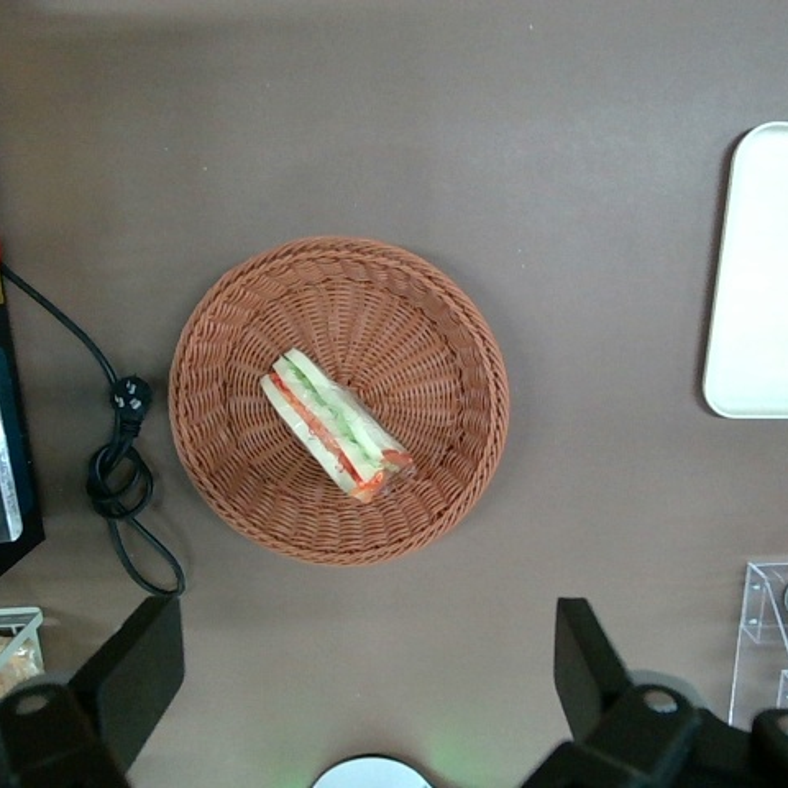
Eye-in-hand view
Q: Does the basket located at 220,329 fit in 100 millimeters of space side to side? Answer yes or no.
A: no
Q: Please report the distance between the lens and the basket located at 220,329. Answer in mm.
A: 547 millimeters
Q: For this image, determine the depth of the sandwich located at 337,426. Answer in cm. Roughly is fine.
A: 51 centimeters
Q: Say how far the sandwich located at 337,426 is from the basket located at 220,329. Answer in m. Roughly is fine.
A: 0.14 meters
